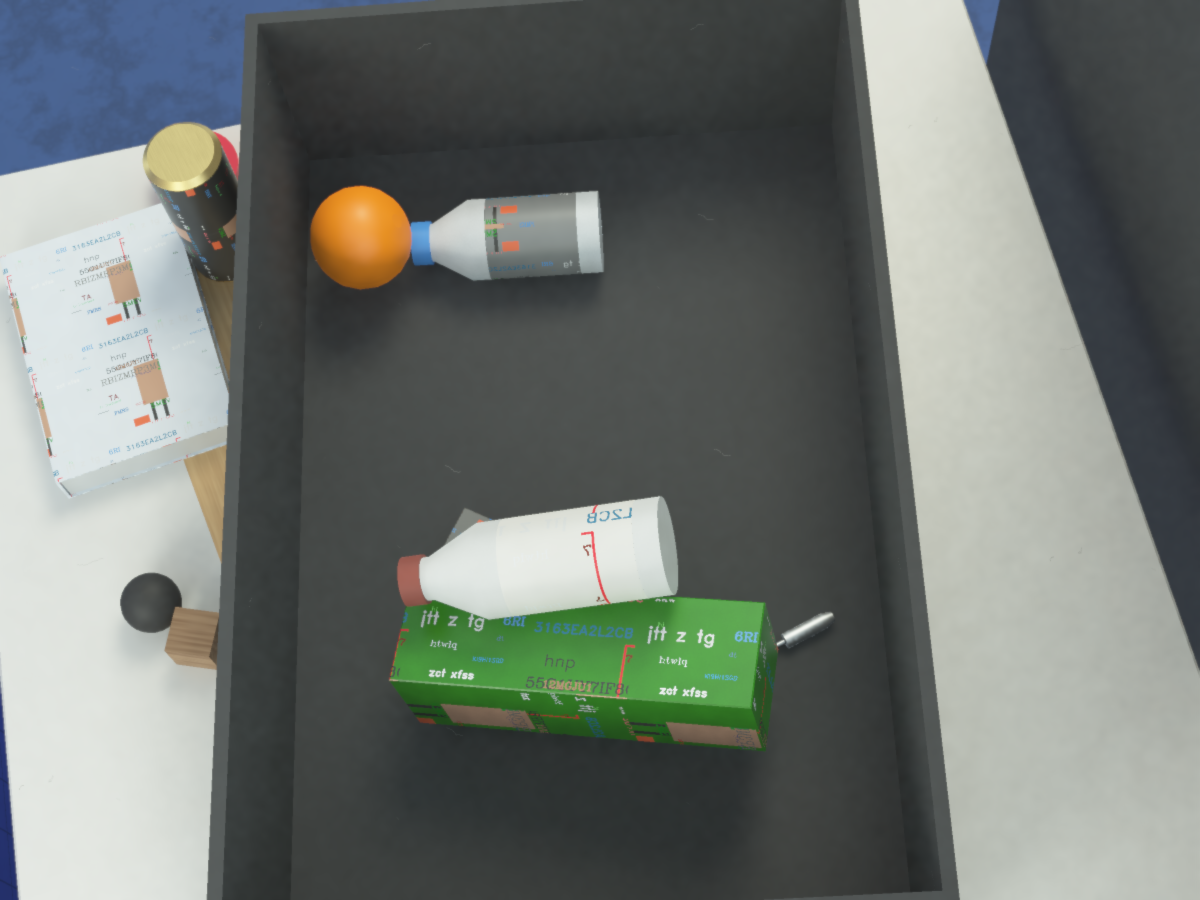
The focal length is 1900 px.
spatial distance the bottle @ (515, 237) to the ball @ (150, 602) - 35 centimetres
the bottle @ (515, 237) depth value - 130 centimetres
camera depth of the ball @ (150, 602) - 123 centimetres
